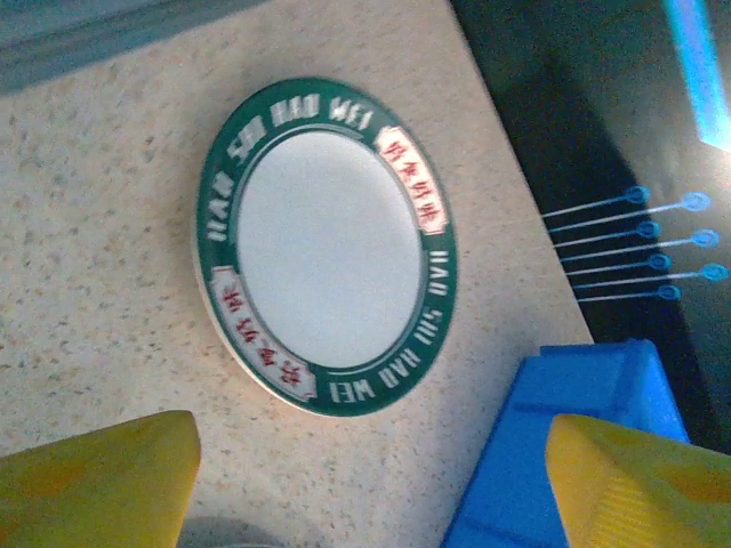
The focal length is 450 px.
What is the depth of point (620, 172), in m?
0.38
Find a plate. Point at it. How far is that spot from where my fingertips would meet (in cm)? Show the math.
Where the fingertips would meet: pixel (371, 436), depth: about 9.3 cm
Plate: pixel (326, 251), depth: about 24.5 cm
Forward = object depth - fingertip depth = 24.5 - 9.3 = 15.2 cm
Right of the fingertips: about -2.3 cm
Down from the fingertips: about -4.6 cm
Straight-line distance = sqrt(forward^2 + right^2 + down^2) = sqrt(15.2^2 + (-2.3)^2 + (-4.6)^2) = 16.0 cm
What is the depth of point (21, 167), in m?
0.16
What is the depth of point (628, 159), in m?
0.37
